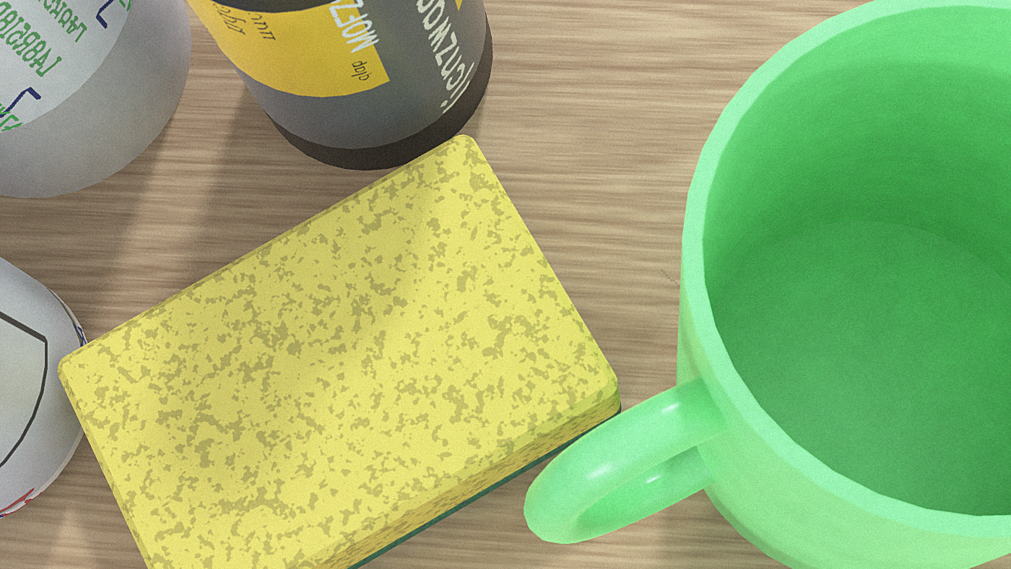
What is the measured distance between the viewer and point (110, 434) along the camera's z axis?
0.989 feet

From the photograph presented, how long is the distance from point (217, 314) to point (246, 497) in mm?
41

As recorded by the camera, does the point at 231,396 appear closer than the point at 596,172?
Yes

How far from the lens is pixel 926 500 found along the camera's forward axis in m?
0.31

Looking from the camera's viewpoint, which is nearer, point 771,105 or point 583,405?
point 771,105

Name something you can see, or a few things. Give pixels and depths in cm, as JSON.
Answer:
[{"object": "sponge", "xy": [343, 379], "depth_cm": 29.9}]

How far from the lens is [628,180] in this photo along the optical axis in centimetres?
33.8

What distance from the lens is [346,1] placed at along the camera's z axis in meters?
0.27

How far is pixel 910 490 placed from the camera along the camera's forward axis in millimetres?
307

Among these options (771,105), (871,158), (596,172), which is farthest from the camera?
(596,172)

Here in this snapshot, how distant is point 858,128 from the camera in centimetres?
26.9

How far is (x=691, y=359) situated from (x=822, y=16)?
0.14m

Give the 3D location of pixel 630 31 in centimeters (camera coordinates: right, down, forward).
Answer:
(3.1, -6.3, 34.8)

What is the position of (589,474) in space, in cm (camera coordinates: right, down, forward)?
(1.4, 3.1, 22.6)

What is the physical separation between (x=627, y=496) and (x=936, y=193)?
0.09 metres

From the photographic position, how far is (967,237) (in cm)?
31.4

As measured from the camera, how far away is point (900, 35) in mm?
231

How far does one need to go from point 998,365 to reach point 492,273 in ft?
0.38
